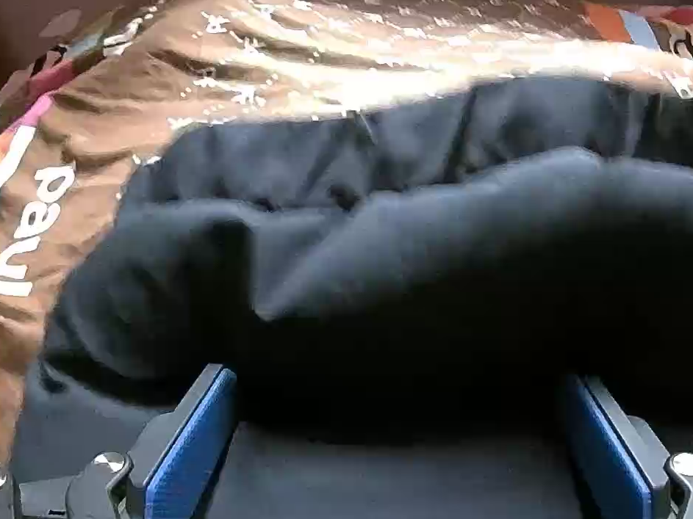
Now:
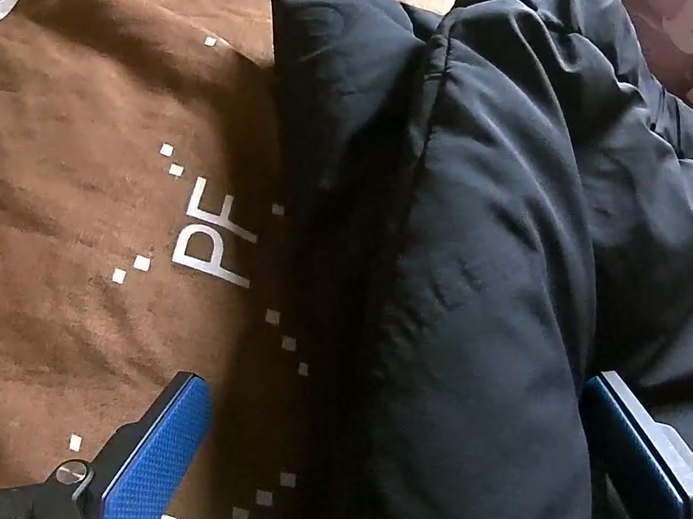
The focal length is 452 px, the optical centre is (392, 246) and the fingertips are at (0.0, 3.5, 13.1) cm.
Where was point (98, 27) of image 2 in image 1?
[29, 361]
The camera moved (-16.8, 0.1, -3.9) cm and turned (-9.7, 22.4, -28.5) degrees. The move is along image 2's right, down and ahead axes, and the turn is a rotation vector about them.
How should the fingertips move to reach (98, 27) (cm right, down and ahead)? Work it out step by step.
Same point in image 1: (29, 361)
Lens distortion: too large to triangulate
Estimated depth ≈ 13.9 cm
Right of the camera ≈ -12.0 cm
Down from the camera ≈ -9.0 cm
From the fingertips = (right, down, depth) - fingertips = (-12.0, -9.0, 13.9) - (0.0, 3.5, 13.1) = (-12.0, -12.5, 0.8) cm
If I closed now, would that point be between the fingertips? no
